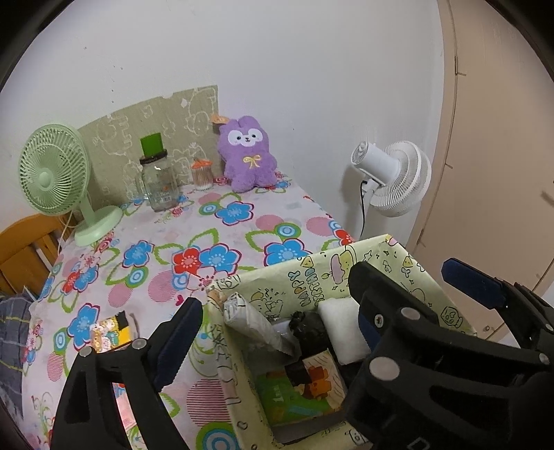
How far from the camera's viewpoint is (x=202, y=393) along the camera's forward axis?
0.174 metres

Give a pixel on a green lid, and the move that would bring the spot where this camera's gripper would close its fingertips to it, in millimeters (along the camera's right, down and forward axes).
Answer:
[152, 145], offset (-286, -252, 252)

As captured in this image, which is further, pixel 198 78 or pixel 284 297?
pixel 198 78

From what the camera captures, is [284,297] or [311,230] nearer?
[284,297]

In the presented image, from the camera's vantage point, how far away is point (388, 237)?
0.697ft

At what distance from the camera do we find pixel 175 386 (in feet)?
0.578

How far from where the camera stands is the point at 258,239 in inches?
14.69

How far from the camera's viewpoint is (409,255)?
187 mm

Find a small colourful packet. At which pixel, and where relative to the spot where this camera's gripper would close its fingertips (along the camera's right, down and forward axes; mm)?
(111,332), offset (-218, 83, 63)

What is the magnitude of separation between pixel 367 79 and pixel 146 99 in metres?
0.733

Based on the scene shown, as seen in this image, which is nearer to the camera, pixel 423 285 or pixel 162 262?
pixel 423 285

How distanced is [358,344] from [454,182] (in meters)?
1.085

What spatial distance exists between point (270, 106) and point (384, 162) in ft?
1.300

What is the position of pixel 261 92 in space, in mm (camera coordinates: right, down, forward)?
(-51, -435, 507)

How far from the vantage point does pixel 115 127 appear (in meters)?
0.397

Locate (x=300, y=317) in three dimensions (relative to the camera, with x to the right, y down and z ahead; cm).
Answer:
(2.0, 7.1, 19.3)

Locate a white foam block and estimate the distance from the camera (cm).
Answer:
(341, 329), 18.0 cm

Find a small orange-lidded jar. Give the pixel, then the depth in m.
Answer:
[203,175], 0.520 m

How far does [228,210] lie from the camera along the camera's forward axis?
1.483ft

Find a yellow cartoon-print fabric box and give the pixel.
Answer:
(346, 273)

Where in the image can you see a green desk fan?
[57,177]

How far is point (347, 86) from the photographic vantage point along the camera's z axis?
566 millimetres

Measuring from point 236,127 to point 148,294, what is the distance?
45.6 centimetres
